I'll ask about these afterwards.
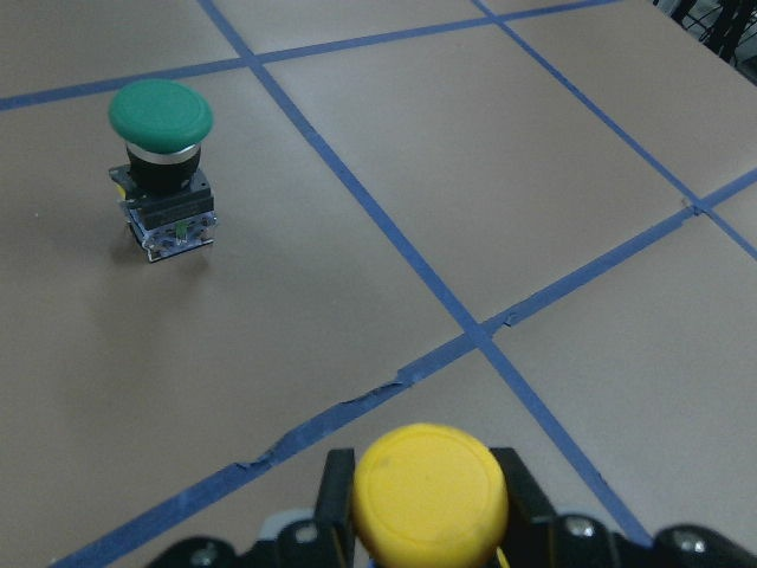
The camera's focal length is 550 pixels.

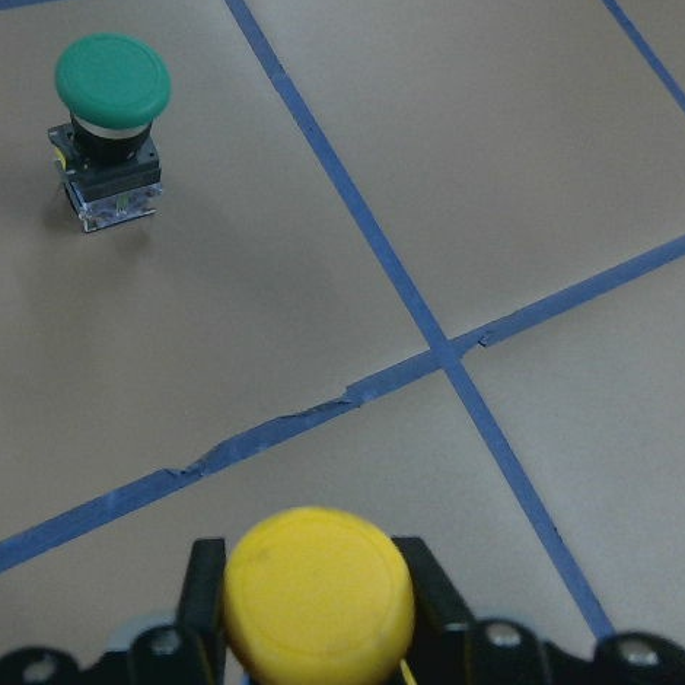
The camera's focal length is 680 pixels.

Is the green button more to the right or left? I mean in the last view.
left
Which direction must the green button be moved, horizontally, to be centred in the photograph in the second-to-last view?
right
